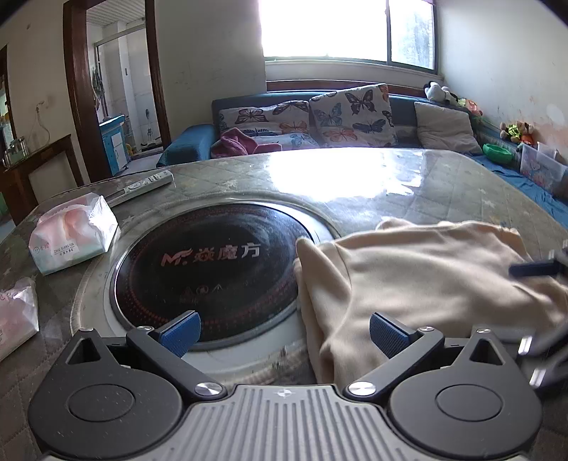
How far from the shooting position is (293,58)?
2.085 m

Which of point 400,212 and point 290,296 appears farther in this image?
point 400,212

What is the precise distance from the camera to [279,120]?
1.595 meters

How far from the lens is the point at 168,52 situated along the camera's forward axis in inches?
53.52

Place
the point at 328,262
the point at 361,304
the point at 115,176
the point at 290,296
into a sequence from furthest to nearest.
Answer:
the point at 115,176
the point at 290,296
the point at 328,262
the point at 361,304

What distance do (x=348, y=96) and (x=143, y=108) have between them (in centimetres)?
338.5

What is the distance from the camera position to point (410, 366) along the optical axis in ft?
0.228

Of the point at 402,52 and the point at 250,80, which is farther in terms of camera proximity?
the point at 402,52

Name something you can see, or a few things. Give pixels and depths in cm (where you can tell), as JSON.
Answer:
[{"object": "cream garment", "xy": [407, 276], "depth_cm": 19.8}, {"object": "quilted table", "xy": [355, 184], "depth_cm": 39.9}, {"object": "round black induction cooktop", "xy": [209, 262], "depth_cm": 26.9}, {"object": "plastic bag", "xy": [16, 312]}, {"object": "tissue pack", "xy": [73, 233], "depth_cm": 24.7}, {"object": "remote", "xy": [146, 184], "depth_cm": 42.2}]

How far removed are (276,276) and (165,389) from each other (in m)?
0.194

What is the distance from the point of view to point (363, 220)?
31.1cm

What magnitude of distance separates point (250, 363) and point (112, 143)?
3.291 metres

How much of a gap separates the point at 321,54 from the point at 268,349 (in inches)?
111.20

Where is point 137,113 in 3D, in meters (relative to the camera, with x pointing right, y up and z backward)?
(-2.348, 2.169, -3.283)

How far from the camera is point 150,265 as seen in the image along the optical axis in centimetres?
27.0

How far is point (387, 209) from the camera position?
0.332 meters

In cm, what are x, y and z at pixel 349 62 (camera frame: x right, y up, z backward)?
(62.8, 186.1, -207.2)

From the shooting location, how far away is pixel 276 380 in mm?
161
